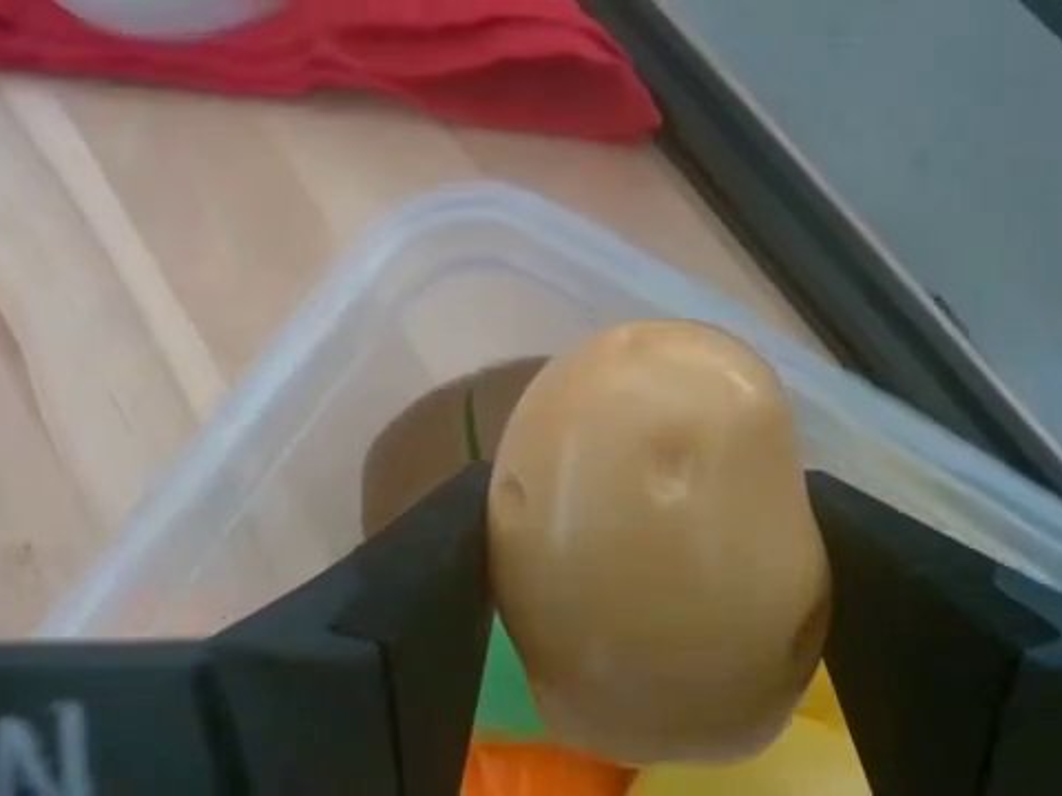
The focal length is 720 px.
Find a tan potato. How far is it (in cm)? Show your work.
Position in the image: (660, 575)
Edge pixels: (495, 584), (809, 511)
Size in the image = √((809 - 495)² + (584 - 511)²) = 322 px
Physical size ≈ 3.9 cm
Depth = focal length · physical size / size in the image = 720 · 3.9 / 322 = 8.7 cm
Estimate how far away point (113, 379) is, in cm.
19.9
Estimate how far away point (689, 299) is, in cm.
21.3
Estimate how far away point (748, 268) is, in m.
0.217
